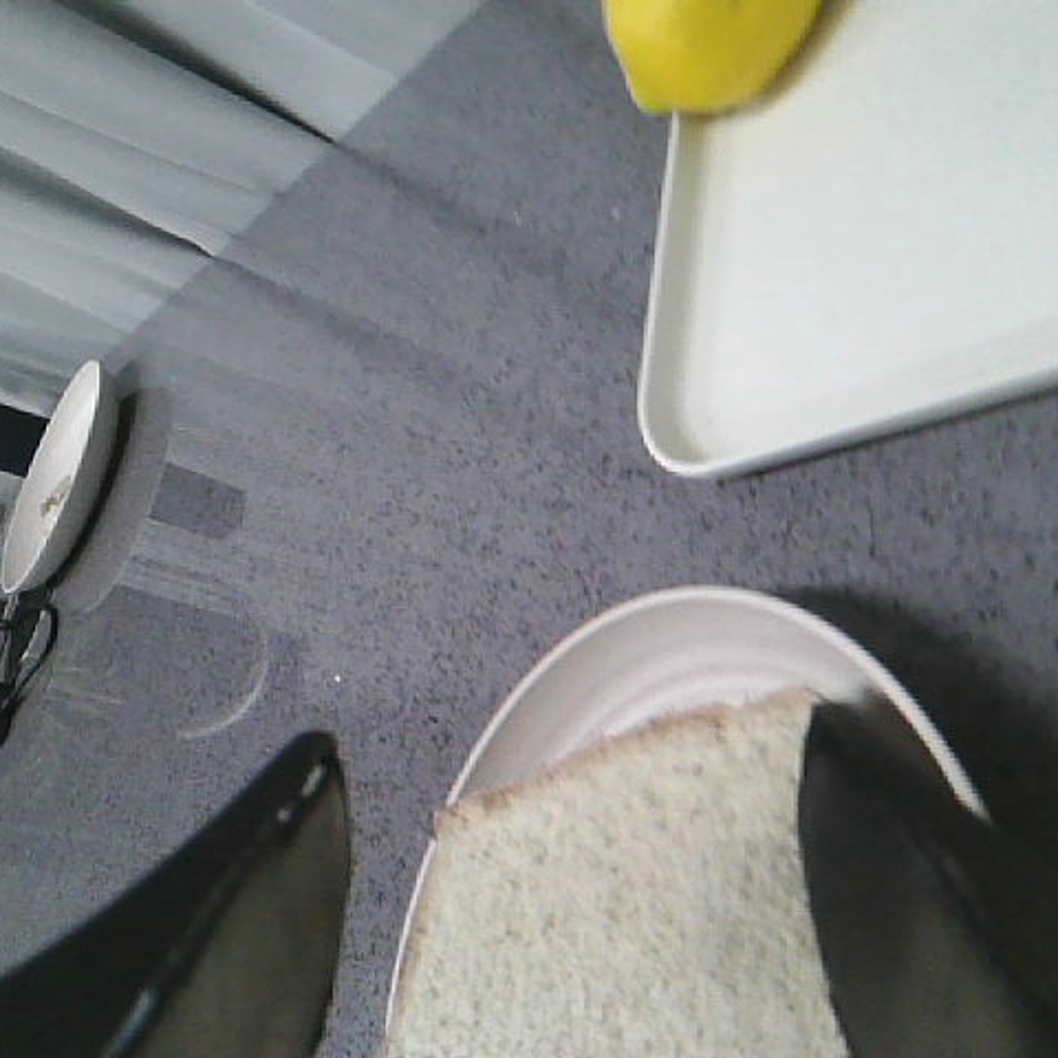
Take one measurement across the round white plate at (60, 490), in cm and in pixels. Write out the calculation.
Actual size ≈ 19.2 cm
Edge pixels: (18, 590), (107, 376)
Size in the image = √((107 - 18)² + (590 - 376)²) = 232 px
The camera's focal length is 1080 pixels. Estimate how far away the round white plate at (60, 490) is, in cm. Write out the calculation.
Distance = focal length · actual size / size in the image = 1080 · 19.2 / 232 = 89.4 cm
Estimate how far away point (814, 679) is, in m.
0.239
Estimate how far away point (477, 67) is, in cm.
56.5
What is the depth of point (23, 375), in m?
1.144
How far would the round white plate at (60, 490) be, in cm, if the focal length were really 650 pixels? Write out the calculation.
Distance = focal length · actual size / size in the image = 650 · 19.2 / 232 = 53.8 cm
